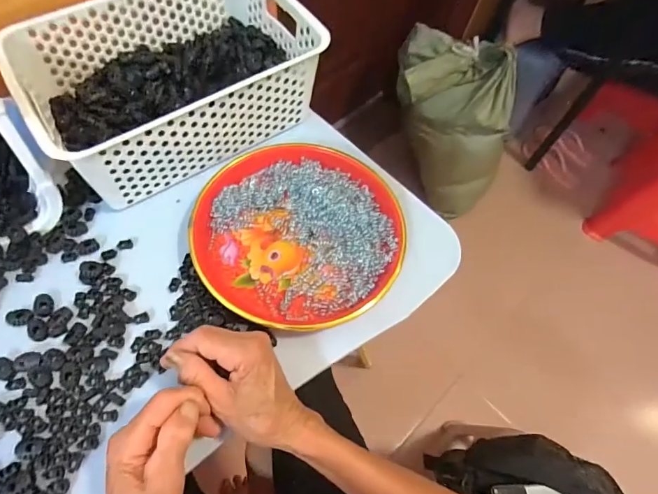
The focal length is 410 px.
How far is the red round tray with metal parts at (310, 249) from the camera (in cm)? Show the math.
Edges: (187, 234), (406, 234)
Actual size: about 23.4 cm
Size in pixels = 406 - 187 = 219 px
Depth = focal length * actual size / size in pixels = 410 * 23.4 / 219 = 43.8 cm
